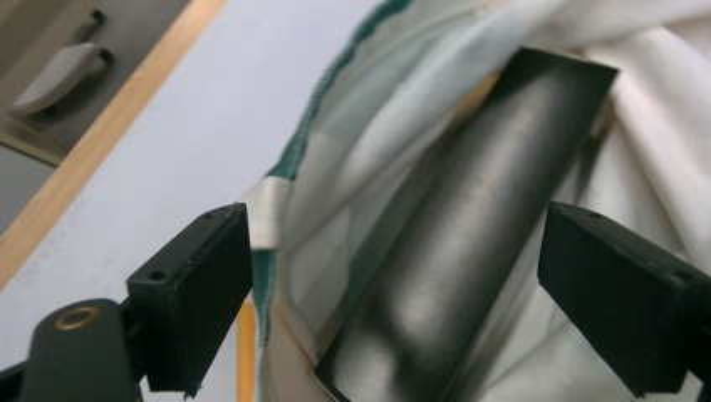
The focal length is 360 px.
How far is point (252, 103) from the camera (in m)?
0.308
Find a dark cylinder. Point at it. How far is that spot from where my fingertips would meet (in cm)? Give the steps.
Where the fingertips would meet: pixel (388, 221), depth: about 11.2 cm
Dark cylinder: pixel (396, 352), depth: about 14.6 cm
Ahead = object depth - fingertip depth = 14.6 - 11.2 = 3.4 cm
Right of the fingertips: about 0.6 cm
Down from the fingertips: about 5.5 cm
Total distance = sqrt(ahead^2 + right^2 + down^2) = sqrt(3.4^2 + 0.6^2 + 5.5^2) = 6.5 cm
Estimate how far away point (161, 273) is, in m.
0.065
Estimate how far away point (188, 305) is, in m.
0.067
